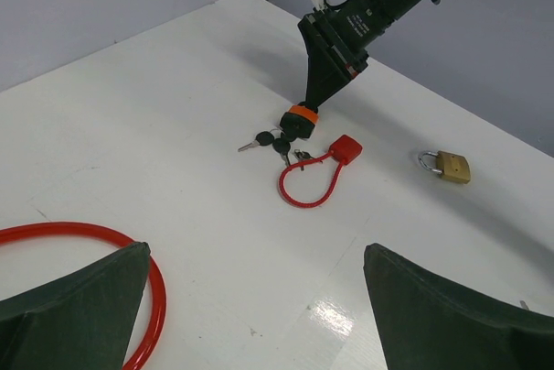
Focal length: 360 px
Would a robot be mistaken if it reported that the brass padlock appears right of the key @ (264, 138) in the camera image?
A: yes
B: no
B
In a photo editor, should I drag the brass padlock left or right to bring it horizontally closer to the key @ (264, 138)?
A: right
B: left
B
